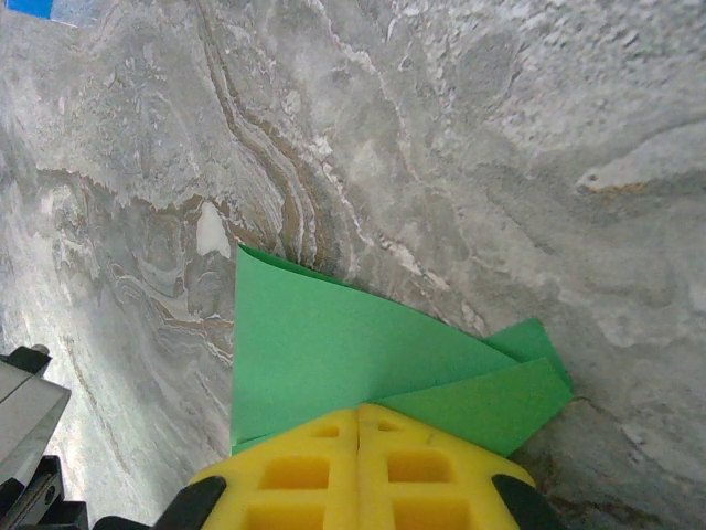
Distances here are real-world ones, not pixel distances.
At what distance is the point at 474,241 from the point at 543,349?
21 millimetres

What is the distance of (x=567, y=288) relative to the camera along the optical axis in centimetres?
6.4

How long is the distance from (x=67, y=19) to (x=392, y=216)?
235mm

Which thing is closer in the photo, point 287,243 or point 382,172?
point 382,172

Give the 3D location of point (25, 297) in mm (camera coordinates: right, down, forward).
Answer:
(-296, 29, 384)

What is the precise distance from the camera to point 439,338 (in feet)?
0.262

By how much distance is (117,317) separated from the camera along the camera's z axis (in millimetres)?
211

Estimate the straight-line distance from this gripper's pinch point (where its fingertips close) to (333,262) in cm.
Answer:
3.7

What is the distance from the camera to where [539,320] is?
68 millimetres

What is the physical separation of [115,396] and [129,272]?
0.079 meters

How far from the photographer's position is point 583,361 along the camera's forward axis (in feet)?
0.209

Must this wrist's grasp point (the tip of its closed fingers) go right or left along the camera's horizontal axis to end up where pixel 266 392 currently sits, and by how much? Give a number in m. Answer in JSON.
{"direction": "left", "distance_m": 0.026}

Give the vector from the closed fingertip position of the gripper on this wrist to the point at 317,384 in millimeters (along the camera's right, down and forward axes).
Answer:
(-10, -6, 12)

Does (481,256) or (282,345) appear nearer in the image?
(481,256)

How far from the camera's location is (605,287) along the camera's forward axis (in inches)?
2.39

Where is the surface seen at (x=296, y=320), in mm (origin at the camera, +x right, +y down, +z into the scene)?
(-14, 14, 107)

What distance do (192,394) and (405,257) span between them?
11.4cm

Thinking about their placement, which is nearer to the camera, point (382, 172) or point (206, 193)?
point (382, 172)

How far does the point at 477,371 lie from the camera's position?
7.5 centimetres

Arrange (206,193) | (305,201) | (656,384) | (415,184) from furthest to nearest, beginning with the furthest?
(206,193) > (305,201) > (415,184) > (656,384)

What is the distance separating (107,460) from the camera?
0.826 feet

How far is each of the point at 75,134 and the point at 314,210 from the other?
0.655 feet

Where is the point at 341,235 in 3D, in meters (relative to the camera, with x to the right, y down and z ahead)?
(-0.003, -0.007, 0.097)

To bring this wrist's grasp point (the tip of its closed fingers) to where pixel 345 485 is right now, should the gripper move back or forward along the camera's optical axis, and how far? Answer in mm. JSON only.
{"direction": "back", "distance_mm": 32}

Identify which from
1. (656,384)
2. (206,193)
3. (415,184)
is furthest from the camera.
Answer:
(206,193)

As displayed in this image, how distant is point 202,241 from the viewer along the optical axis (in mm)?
142
